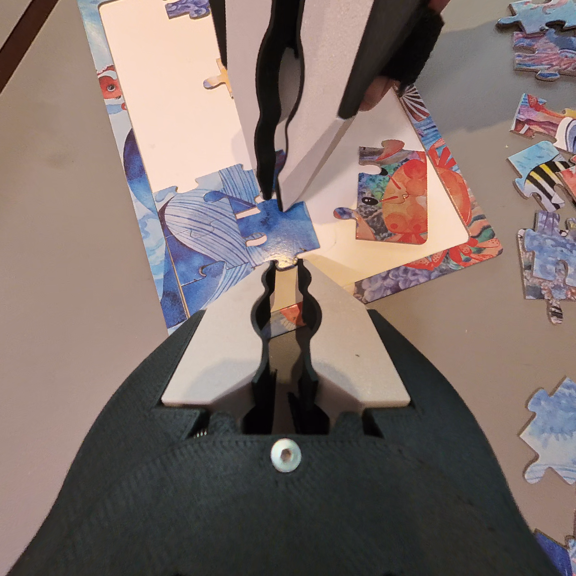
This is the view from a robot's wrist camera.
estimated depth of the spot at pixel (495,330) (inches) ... 5.9
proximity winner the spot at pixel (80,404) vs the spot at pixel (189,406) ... spot at pixel (189,406)
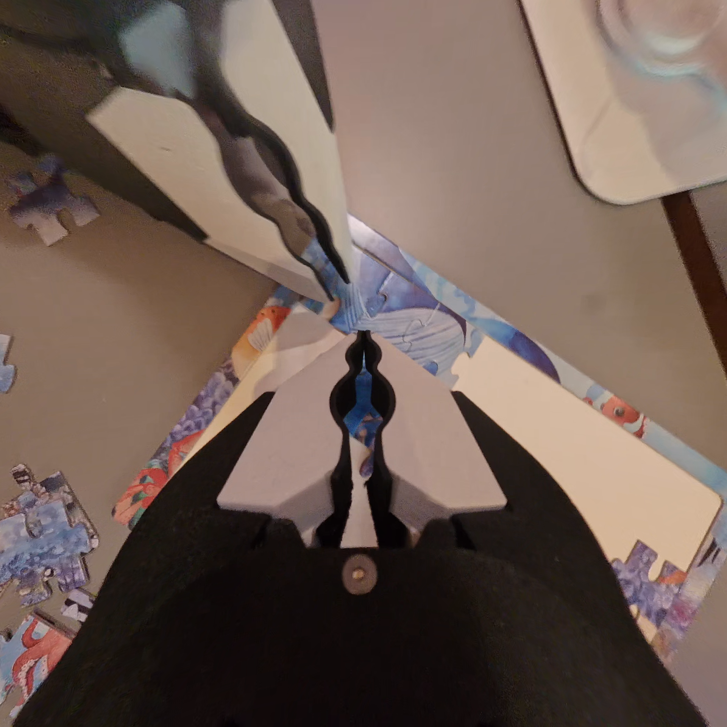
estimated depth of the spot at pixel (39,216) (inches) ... 7.0
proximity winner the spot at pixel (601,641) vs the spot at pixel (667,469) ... spot at pixel (601,641)
